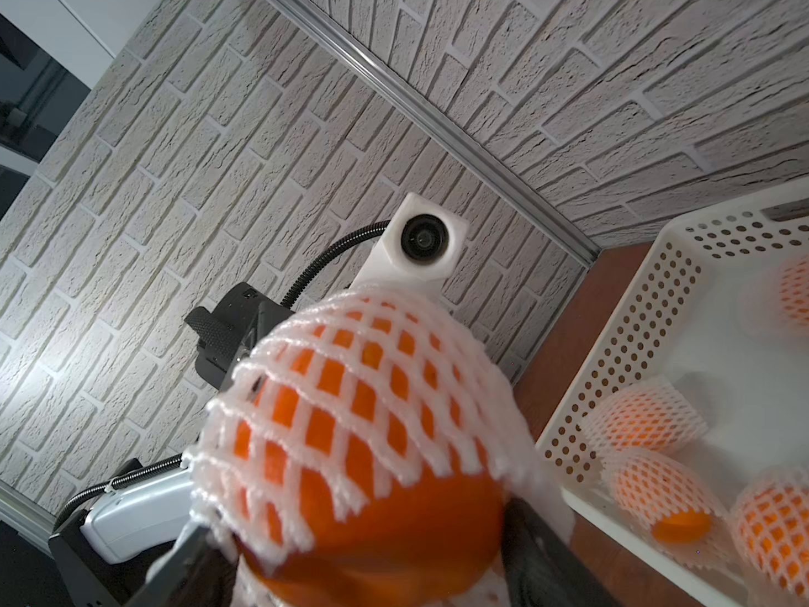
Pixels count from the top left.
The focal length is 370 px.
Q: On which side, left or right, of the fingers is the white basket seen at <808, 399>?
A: Right.
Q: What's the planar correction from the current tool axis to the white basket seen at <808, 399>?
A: Right: 34.9 cm, down: 10.6 cm.
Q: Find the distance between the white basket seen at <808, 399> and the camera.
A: About 29.9 cm.
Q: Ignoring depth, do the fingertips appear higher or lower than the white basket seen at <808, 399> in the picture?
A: Lower.
